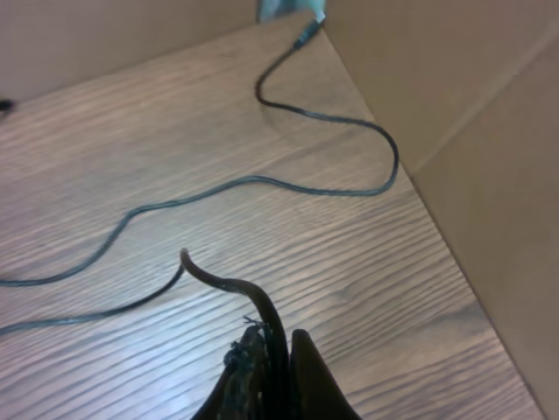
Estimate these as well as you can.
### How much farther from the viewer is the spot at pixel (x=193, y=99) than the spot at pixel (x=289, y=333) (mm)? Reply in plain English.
60 mm.

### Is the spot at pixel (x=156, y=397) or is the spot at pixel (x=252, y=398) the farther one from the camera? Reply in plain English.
That's the spot at pixel (x=156, y=397).

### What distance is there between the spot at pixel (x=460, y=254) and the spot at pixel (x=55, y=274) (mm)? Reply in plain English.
Around 385 mm, point to point.

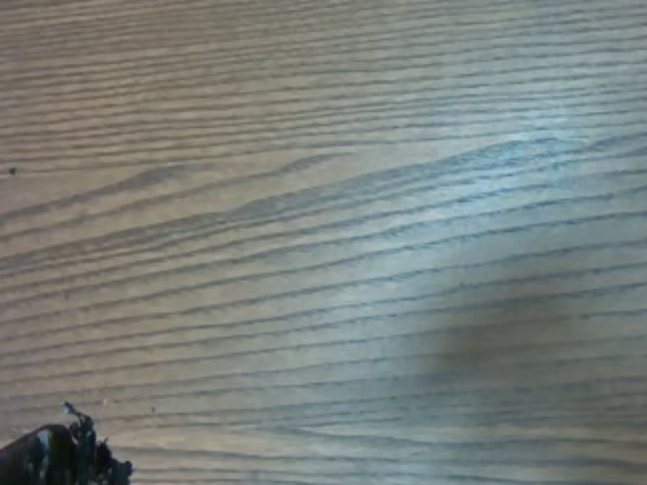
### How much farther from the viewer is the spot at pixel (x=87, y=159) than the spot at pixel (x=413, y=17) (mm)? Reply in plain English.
42 mm.

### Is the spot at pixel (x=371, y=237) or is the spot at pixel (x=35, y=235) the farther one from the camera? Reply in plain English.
That's the spot at pixel (x=35, y=235).

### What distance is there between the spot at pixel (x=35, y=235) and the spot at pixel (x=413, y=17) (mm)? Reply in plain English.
Around 205 mm, point to point.

